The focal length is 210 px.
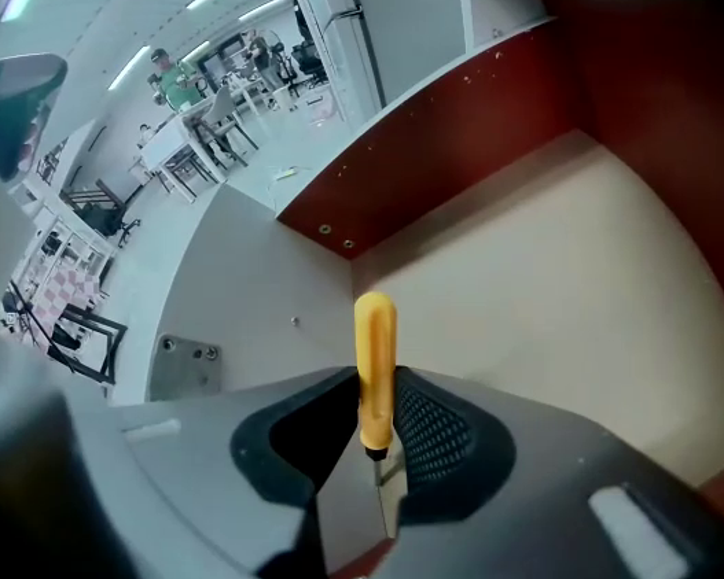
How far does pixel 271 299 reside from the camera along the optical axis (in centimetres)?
15.1

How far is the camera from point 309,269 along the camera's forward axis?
19.5 cm

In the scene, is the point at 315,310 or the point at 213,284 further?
the point at 315,310

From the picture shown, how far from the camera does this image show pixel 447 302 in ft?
0.52

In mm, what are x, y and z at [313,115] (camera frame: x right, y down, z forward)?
(-545, -1824, 1750)

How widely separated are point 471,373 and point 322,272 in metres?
0.16

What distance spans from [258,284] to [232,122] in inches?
102.99

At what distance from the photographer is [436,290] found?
16.9cm

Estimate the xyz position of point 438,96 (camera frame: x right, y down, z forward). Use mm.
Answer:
(50, -128, 98)

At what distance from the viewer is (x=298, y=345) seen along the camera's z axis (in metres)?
0.16

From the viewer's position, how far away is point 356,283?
23.5 cm

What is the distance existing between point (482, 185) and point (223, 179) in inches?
99.99

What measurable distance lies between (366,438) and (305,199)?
0.18 meters

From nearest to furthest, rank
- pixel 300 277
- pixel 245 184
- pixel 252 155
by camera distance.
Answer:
pixel 300 277, pixel 245 184, pixel 252 155

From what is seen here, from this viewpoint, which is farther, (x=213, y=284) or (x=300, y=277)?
(x=300, y=277)

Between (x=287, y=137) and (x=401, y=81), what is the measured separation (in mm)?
2100

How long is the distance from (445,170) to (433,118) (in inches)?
1.92

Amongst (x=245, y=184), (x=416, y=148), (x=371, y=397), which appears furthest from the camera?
(x=245, y=184)

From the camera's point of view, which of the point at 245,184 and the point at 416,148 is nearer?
the point at 416,148

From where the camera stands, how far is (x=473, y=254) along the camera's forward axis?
15.3 centimetres

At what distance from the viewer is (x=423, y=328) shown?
0.550 feet

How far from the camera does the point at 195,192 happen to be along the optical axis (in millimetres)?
2045

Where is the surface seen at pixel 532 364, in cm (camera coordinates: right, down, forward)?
(11.0, 5.2, 10.8)
